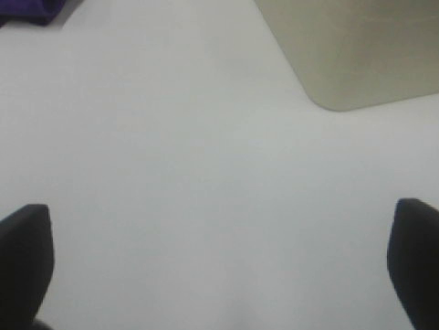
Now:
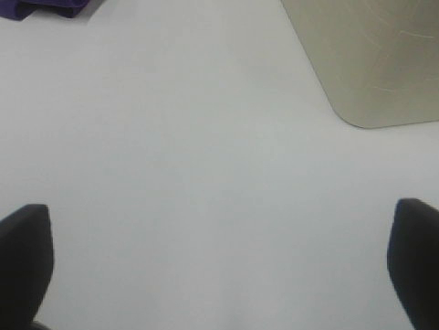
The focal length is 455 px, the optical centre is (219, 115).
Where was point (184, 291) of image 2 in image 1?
[177, 283]
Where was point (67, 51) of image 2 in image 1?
[44, 60]
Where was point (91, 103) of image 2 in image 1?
[72, 110]
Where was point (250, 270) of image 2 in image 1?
[239, 257]
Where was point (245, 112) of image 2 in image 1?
[224, 107]
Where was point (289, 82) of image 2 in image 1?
[265, 74]
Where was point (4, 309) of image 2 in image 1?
on the gripper
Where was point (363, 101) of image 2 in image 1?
[335, 87]
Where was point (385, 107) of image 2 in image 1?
[357, 91]
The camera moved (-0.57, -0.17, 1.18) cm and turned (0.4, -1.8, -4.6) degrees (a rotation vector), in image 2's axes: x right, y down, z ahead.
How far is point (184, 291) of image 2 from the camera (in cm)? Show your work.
In image 1: (177, 283)
Lens distortion: small
Corrected for the turn = (177, 283) rotated by (-0.4, 1.8, 4.6) degrees = (178, 283)
Parallax in y = 283 − 291 = -8 px, too small to triangulate
Depth ≈ 34.4 cm
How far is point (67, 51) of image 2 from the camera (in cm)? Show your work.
In image 1: (44, 60)
Lens distortion: small
Corrected for the turn = (44, 60) rotated by (-0.4, 1.8, 4.6) degrees = (65, 51)
Parallax in x = 65 − 67 = -2 px, too small to triangulate
Depth ≈ 48.9 cm
